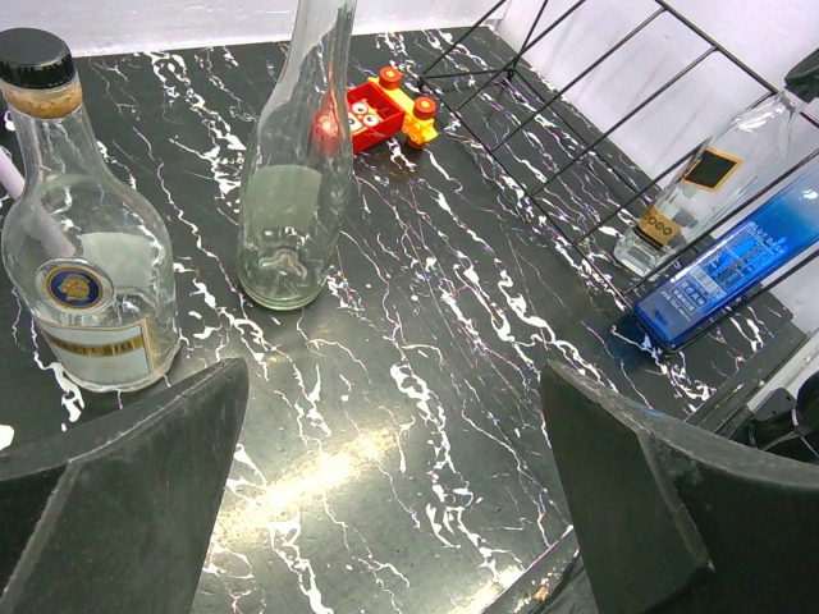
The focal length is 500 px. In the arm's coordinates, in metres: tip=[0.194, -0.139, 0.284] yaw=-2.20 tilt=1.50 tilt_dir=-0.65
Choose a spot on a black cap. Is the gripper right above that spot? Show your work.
Black cap: at (35, 58)
Where the gripper would land: (286, 546)
Offset right in the image ~ -0.148 m
Offset up in the image ~ 0.127 m
Image right, in the arm's axes = (cos(yaw), sin(yaw)) = (cos(-2.20), sin(-2.20)) = (-0.589, -0.808)
Image up, in the arm's axes = (-sin(yaw), cos(yaw)) = (0.808, -0.589)
Move = offset right * image right + offset up * image up = -0.148 * (-0.589, -0.808) + 0.127 * (0.808, -0.589) = (0.190, 0.045) m
New position = tip + move = (0.194, -0.139) + (0.190, 0.045) = (0.384, -0.094) m
Distance to move = sqrt(0.190**2 + 0.045**2) = 0.195 m
Lined up (within 0.02 m)? 0.195 >= 0.02, so no
